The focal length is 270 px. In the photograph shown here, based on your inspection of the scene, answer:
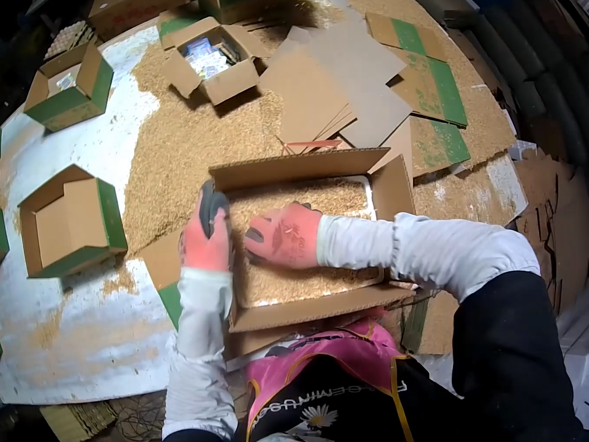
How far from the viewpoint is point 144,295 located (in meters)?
0.582

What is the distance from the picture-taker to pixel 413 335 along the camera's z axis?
1.124 meters

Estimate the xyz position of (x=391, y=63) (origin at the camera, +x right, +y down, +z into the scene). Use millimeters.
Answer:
(272, -428, 605)

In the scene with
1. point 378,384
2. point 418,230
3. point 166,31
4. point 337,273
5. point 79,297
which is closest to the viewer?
point 378,384

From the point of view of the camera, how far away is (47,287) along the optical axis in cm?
54.3

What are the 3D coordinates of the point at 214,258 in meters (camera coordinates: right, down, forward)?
(-0.083, 0.039, 0.268)

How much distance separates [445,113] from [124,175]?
911mm

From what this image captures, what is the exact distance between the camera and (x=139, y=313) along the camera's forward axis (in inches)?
22.50

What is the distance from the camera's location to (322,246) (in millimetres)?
322

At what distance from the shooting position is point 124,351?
54.8 centimetres

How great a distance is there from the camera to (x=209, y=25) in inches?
22.27

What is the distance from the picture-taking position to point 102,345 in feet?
1.788

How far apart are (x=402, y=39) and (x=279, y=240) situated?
79.1 cm

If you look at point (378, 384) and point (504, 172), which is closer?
point (378, 384)

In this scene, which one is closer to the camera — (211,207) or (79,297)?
(211,207)

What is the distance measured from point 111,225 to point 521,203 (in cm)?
131.2

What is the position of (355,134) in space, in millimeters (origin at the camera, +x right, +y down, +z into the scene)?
(145, -205, 598)

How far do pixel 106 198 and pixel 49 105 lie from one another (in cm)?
41.6

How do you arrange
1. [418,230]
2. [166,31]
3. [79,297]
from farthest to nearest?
[166,31] > [79,297] > [418,230]

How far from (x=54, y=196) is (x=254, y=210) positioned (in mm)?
536

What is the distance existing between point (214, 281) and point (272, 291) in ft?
0.490

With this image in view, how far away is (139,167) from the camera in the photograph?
613mm
